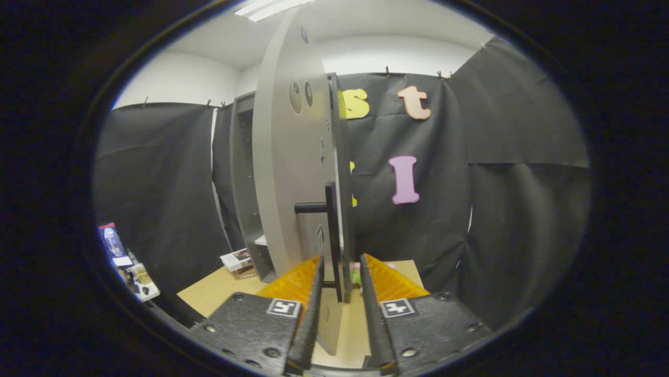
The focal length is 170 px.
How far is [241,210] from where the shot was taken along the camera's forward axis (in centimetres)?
53.2

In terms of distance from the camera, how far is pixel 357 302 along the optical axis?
1.786 ft

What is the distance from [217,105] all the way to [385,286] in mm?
1798

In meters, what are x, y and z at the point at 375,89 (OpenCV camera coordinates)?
(0.233, -0.754, 0.896)

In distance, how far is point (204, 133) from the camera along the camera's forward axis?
967 mm

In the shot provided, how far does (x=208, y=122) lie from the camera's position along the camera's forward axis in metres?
0.986

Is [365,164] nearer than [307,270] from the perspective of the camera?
No

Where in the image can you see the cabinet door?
(285, 172)

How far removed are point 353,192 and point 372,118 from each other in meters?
0.533

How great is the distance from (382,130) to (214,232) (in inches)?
58.01

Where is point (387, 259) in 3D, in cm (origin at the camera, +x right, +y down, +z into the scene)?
(31.0, 52.0, 98.0)

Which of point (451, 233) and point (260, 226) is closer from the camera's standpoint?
point (260, 226)

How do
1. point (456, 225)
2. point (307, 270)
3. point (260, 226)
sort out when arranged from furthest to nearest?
point (456, 225), point (260, 226), point (307, 270)

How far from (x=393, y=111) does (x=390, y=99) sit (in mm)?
100

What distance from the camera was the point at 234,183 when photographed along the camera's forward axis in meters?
0.510

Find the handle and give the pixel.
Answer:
(333, 230)

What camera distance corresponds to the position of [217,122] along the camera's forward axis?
1.074 m

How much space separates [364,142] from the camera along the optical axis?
3.136 feet

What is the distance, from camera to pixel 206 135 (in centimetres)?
98.7
